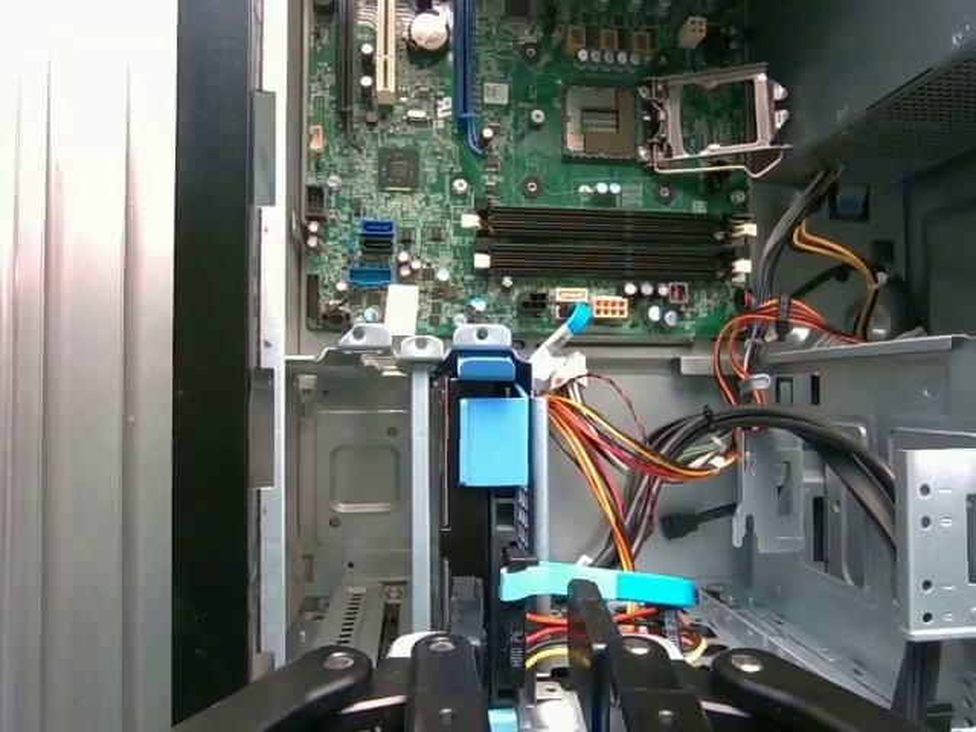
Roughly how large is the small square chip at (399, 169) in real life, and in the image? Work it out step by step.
Physical span: about 2.3 cm
Edges: (399, 148), (399, 191)
Span in pixels = 191 - 148 = 43 px
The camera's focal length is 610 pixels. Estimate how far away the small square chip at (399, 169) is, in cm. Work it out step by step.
Depth = focal length * physical span / span in pixels = 610 * 2.3 / 43 = 32.6 cm
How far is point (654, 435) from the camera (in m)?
0.301
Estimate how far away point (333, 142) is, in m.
0.315
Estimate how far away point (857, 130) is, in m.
0.282
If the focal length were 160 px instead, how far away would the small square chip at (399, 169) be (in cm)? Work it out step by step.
Depth = focal length * physical span / span in pixels = 160 * 2.3 / 43 = 8.6 cm
